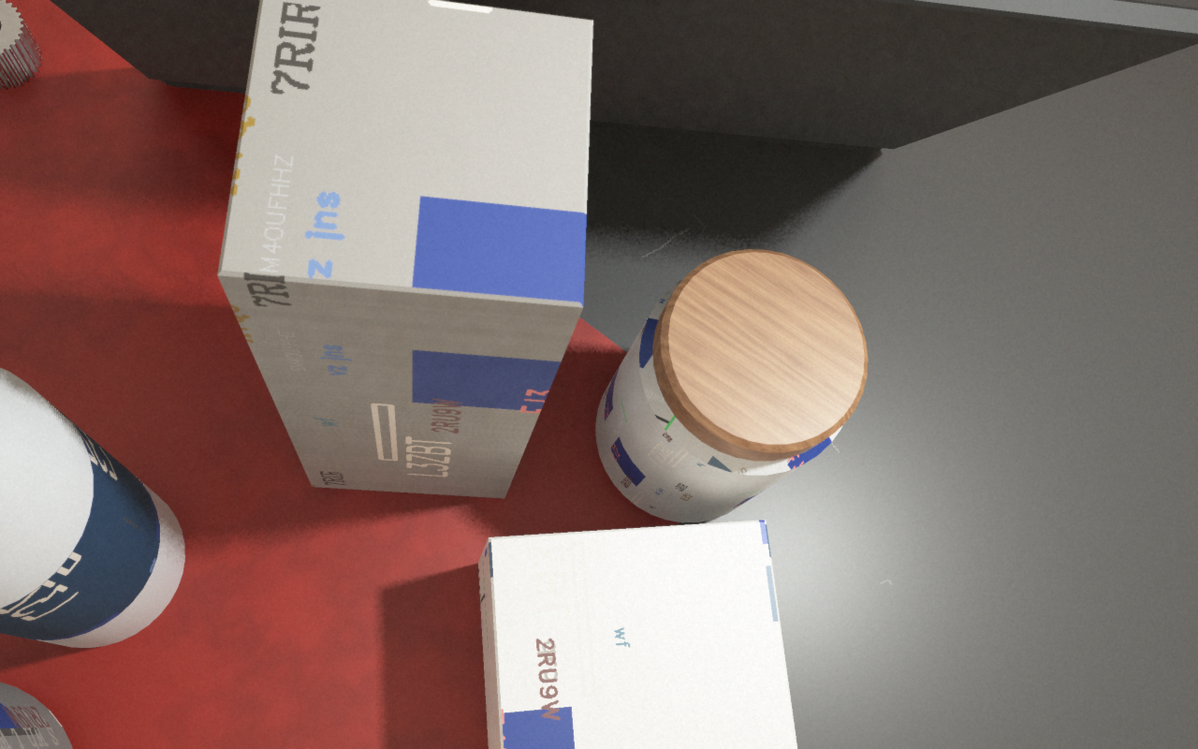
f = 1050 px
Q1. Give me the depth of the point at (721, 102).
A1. 399 mm

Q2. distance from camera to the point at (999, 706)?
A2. 411 mm

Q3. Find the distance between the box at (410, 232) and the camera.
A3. 212 mm

